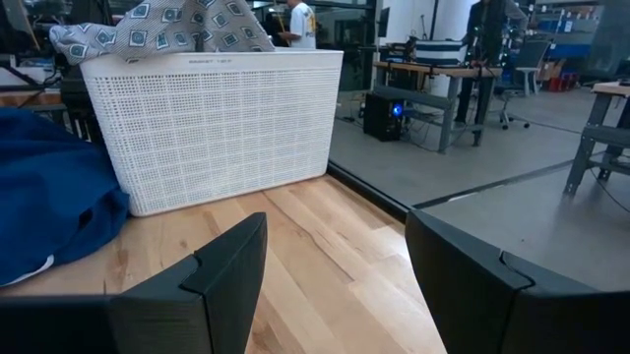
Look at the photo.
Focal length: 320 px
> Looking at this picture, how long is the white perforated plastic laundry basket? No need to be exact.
335 mm
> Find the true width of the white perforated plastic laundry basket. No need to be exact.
216 mm
